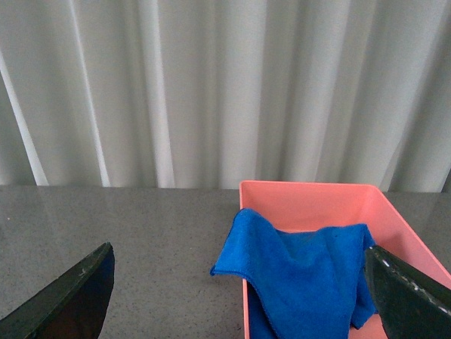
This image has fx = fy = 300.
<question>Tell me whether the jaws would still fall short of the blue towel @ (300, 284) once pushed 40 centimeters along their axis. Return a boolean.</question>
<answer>False</answer>
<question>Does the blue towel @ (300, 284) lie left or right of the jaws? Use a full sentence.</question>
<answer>Relative to my fingers, the blue towel @ (300, 284) is on my right.</answer>
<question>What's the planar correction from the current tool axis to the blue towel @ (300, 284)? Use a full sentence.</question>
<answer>To line the gripper up with the blue towel @ (300, 284) in its own frame, it should move 10.9 centimeters right and 23.6 centimeters down.</answer>
